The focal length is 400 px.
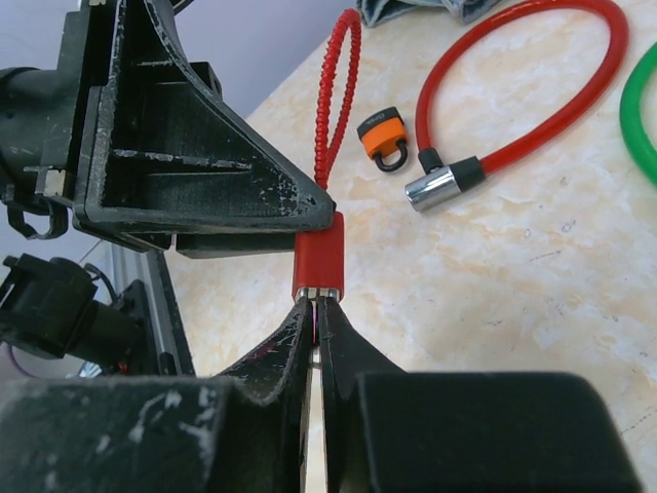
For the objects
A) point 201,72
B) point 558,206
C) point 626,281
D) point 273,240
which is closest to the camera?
point 273,240

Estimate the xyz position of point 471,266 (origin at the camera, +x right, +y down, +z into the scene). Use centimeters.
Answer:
(10.3, 1.2, 28.7)

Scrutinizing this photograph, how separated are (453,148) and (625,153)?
129 millimetres

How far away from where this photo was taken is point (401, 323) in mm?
296

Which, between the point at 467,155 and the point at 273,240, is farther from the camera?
the point at 467,155

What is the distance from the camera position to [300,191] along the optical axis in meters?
0.15

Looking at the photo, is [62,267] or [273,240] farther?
[62,267]

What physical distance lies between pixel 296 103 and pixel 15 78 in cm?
44.0

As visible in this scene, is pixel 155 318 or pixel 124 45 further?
pixel 155 318

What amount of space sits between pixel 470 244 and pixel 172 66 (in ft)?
0.75

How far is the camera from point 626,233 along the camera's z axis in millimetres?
241

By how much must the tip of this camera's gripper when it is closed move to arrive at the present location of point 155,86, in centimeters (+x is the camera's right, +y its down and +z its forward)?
(-6.4, -8.4, 0.7)

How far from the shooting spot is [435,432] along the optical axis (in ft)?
0.10

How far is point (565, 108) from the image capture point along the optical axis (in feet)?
0.98

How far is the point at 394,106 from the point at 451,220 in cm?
18.0

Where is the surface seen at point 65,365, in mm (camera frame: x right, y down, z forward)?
(-355, 155, 536)

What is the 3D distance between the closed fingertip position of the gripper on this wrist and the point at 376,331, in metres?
0.17

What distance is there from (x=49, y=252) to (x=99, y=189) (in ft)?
2.23

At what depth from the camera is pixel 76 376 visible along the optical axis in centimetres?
50.4

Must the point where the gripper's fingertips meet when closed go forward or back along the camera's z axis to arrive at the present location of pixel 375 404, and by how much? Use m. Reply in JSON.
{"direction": "back", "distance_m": 0.116}

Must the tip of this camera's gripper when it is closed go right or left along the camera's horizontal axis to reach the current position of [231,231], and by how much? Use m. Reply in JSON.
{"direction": "left", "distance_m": 0.032}

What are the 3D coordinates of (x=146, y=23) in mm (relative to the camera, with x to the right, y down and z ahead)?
(-71, -88, 155)

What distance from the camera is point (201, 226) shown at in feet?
0.47

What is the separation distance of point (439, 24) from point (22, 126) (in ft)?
1.51

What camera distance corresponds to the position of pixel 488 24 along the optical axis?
407mm

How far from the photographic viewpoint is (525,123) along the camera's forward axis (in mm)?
327

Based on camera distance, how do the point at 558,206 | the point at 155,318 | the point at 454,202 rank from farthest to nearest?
the point at 155,318 → the point at 454,202 → the point at 558,206
